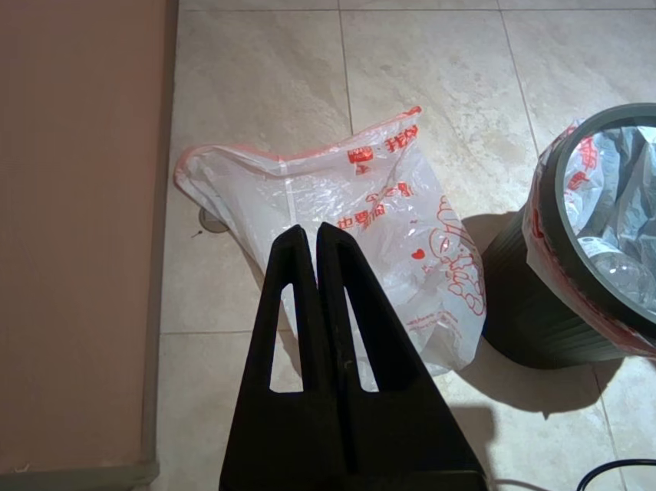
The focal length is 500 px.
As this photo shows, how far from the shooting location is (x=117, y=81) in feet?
1.718

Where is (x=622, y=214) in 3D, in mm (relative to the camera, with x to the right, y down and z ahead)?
(317, -33, 588)

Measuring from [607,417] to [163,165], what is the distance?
72.0cm

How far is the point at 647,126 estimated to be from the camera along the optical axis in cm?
57.8

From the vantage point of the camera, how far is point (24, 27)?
1.026 ft

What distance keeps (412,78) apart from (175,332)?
62.2 cm

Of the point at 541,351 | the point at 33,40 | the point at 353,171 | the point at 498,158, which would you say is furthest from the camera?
the point at 498,158

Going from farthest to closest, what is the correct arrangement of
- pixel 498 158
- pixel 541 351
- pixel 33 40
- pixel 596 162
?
pixel 498 158 > pixel 541 351 > pixel 596 162 > pixel 33 40

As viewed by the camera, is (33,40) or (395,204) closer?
(33,40)

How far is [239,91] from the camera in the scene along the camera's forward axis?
875 millimetres

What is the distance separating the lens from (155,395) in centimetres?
60.8

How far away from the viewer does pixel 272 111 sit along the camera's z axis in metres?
0.866

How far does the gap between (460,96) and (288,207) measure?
0.411m

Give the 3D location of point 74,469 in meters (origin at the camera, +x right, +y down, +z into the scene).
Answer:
(-0.199, 0.176, 0.365)

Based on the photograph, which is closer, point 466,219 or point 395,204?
point 395,204

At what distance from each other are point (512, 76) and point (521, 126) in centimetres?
11.6

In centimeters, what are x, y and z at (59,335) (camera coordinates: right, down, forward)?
(-19.9, 6.7, 34.8)

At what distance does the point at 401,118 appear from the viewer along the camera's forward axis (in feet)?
2.601

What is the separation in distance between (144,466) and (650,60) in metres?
1.139

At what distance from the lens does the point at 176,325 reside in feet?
2.185

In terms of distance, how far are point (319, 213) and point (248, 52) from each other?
14.67 inches

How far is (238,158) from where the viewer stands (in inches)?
29.54

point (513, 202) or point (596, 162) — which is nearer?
point (596, 162)
